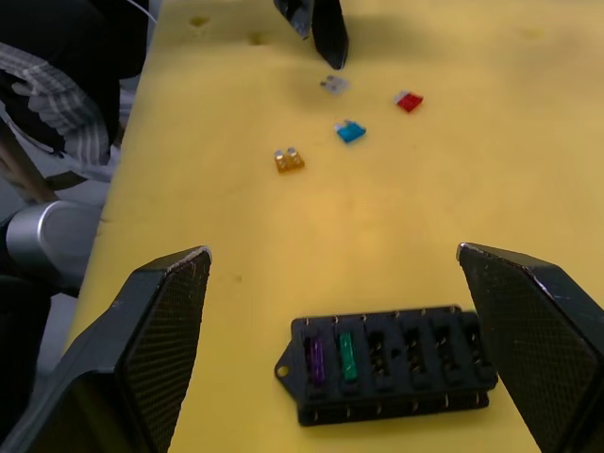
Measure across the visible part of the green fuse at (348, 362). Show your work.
Physical size ≈ 2.2 cm
Edge pixels: (344, 332), (351, 382)
Apparent size = √((351 - 344)² + (382 - 332)²) = 50 px
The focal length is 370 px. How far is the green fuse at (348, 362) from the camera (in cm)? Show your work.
Depth = focal length · physical size / apparent size = 370 · 2.2 / 50 = 16.3 cm
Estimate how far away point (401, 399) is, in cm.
16.4
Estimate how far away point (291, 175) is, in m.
0.256
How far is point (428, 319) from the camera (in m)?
0.179
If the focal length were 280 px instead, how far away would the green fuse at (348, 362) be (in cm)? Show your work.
Depth = focal length · physical size / apparent size = 280 · 2.2 / 50 = 12.3 cm
